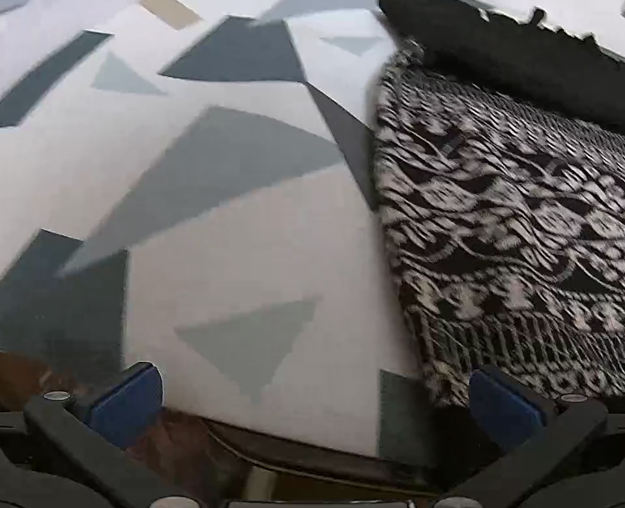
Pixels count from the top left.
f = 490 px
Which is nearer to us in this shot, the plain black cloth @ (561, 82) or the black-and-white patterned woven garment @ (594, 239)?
The black-and-white patterned woven garment.
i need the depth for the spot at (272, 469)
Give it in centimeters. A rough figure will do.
About 16 cm.
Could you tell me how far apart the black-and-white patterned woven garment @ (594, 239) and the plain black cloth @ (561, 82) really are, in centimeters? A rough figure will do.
About 19 cm.
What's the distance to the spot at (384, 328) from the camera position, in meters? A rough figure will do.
About 0.20 m.
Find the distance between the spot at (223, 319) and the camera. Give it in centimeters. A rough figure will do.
About 19 cm.
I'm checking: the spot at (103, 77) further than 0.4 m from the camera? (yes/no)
No.
